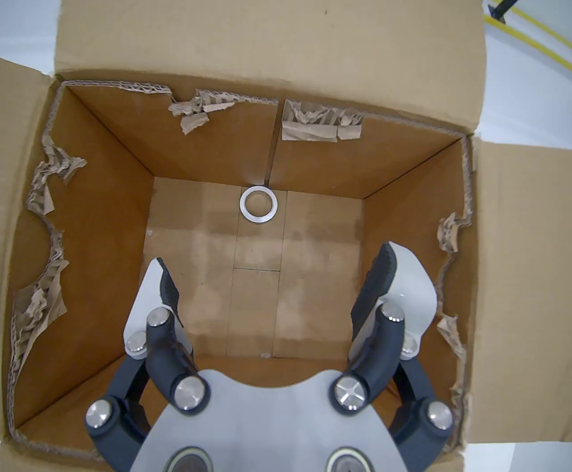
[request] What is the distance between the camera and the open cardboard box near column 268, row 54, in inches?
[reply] Roughly 5.3 inches.
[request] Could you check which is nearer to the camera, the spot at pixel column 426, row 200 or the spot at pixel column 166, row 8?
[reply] The spot at pixel column 166, row 8 is nearer.
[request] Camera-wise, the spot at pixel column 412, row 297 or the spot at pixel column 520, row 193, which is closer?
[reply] The spot at pixel column 412, row 297 sits closer.
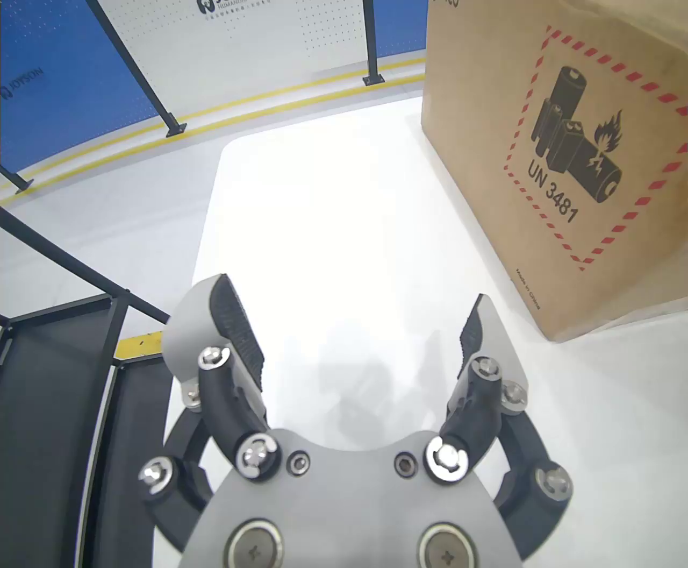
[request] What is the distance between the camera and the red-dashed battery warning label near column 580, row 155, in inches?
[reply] Roughly 4.7 inches.
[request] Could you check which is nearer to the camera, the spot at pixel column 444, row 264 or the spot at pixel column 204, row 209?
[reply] The spot at pixel column 444, row 264 is nearer.
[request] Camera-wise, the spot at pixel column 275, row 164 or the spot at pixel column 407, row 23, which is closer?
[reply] The spot at pixel column 275, row 164 sits closer.
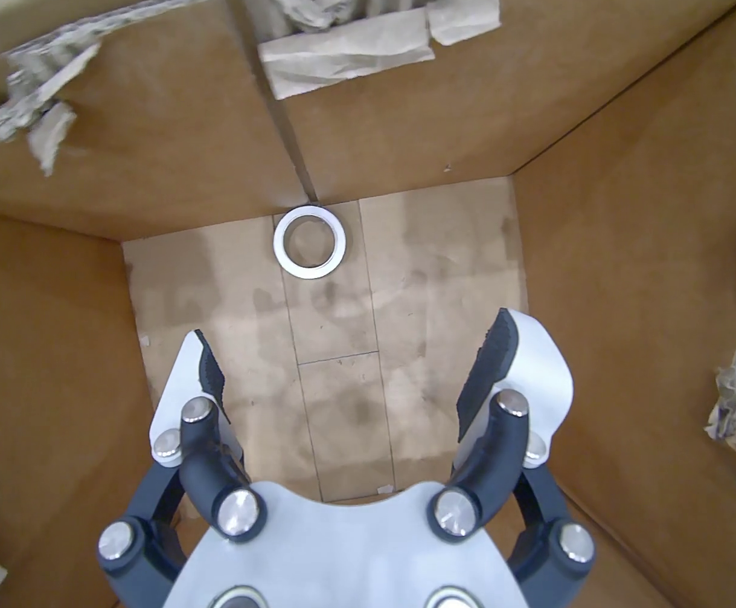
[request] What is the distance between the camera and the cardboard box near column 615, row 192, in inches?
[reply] Roughly 4.9 inches.
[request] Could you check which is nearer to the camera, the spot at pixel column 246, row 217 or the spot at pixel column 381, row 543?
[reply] The spot at pixel column 381, row 543 is nearer.
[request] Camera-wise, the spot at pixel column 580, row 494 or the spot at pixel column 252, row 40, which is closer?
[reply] The spot at pixel column 252, row 40 sits closer.
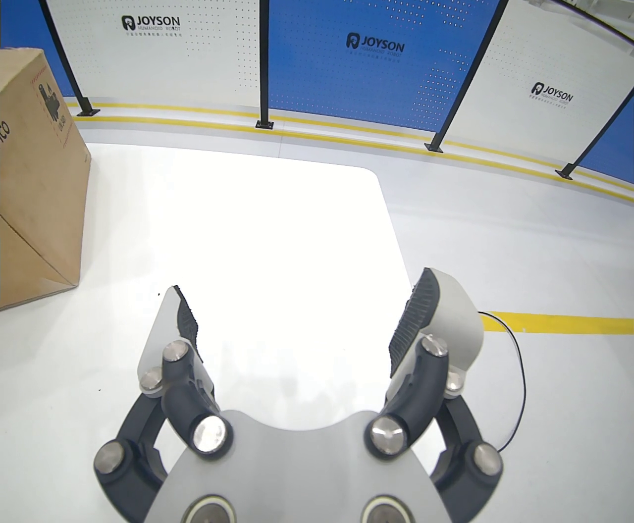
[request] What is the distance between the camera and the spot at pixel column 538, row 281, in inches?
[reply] Roughly 48.6 inches.
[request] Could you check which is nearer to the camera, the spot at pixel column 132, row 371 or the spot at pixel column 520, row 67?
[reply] The spot at pixel column 132, row 371 is nearer.
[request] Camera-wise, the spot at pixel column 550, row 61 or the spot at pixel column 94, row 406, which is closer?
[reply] The spot at pixel column 94, row 406 sits closer.
